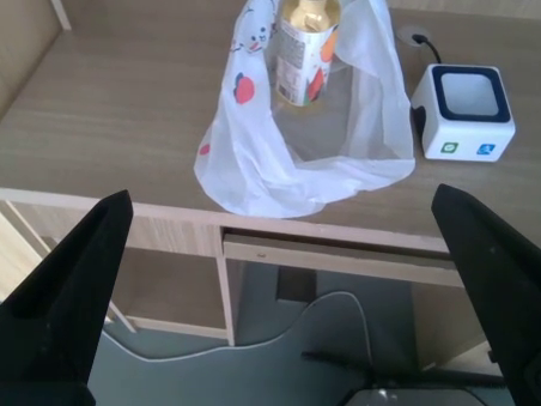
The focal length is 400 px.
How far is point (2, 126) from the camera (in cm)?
54.9
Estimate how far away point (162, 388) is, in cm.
104.9
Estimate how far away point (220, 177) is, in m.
0.43
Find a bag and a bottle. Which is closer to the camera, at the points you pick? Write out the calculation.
Bag: at (285, 161), depth: about 36.5 cm
Bottle: at (309, 19), depth: about 45.6 cm
Comparison: 36.5 < 45.6
Closer: bag
